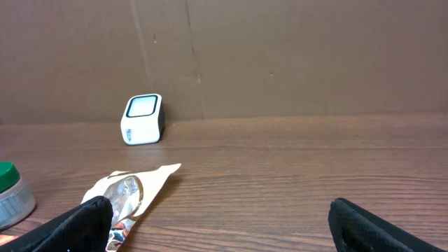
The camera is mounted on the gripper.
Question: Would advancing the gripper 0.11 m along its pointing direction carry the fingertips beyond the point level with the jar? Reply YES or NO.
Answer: NO

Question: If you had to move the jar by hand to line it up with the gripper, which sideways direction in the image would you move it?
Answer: right

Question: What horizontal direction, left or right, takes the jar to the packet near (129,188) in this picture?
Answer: right

